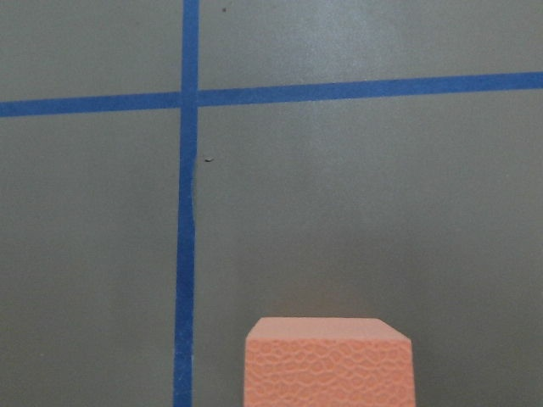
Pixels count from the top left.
range to the spot at (x=142, y=103): 23.2 centimeters.
range to the spot at (x=519, y=309): 20.1 centimeters.
range to the spot at (x=211, y=119): 22.8 centimeters.
